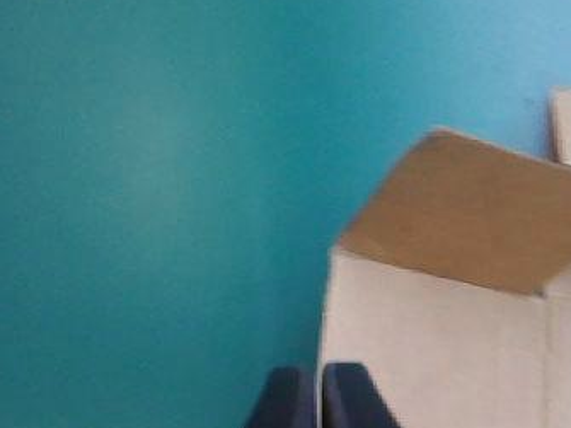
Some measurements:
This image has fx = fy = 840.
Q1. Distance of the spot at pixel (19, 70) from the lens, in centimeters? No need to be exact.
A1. Looks like 48 centimeters.

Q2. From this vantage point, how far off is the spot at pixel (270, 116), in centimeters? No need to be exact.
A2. Looks like 44 centimeters.

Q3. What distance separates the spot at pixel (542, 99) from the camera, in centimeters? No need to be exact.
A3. It's about 42 centimeters away.

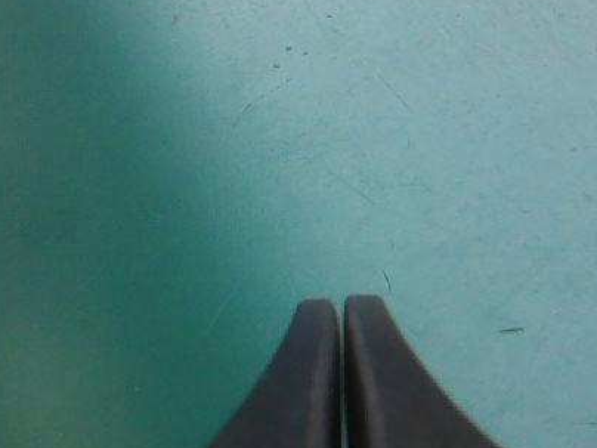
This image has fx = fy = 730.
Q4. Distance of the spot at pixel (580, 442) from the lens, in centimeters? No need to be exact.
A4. Looks like 25 centimeters.

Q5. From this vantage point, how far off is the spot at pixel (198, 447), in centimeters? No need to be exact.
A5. Looks like 27 centimeters.

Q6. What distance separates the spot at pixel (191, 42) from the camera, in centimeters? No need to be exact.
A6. It's about 39 centimeters away.

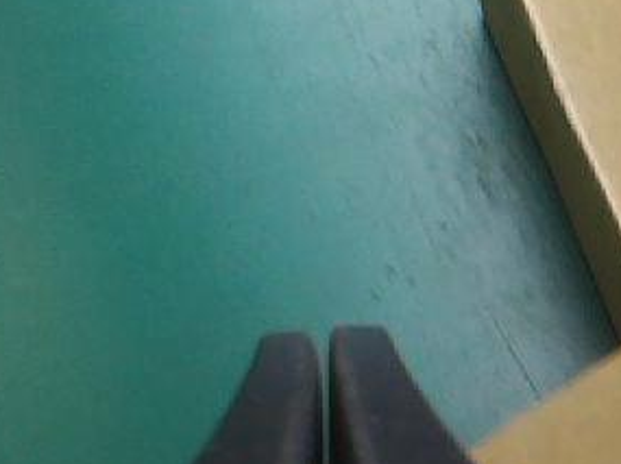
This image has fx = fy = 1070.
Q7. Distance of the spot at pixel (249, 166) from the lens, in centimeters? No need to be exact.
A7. Looks like 50 centimeters.

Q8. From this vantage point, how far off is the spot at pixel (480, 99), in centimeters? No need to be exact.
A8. Looks like 49 centimeters.

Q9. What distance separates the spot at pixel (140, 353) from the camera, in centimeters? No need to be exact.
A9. It's about 47 centimeters away.

